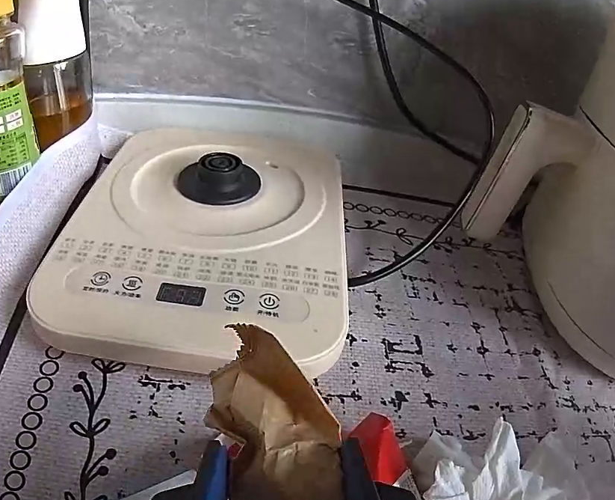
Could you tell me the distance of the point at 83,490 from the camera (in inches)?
6.41

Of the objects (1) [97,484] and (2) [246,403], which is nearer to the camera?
(2) [246,403]

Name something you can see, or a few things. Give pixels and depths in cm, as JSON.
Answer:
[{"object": "crumpled brown paper bag", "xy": [281, 457], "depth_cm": 11.1}]

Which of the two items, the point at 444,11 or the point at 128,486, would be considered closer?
the point at 128,486

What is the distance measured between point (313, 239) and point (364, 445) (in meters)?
0.133

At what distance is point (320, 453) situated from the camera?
4.40 inches

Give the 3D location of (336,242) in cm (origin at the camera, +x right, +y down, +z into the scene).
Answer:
(1.8, -0.5, 28.1)

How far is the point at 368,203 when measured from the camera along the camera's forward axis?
37.8 centimetres

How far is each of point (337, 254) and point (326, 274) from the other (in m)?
0.021

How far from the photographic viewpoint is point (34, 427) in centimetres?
18.0

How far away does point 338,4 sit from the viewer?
326 millimetres

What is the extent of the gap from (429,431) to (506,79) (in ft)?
1.001

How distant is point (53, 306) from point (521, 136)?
293mm

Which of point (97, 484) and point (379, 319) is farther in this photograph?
point (379, 319)

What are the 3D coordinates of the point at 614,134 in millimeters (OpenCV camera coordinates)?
(195, -84, 242)

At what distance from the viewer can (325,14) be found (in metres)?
0.332

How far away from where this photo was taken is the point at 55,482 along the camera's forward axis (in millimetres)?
162

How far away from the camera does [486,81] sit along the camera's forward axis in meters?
0.363
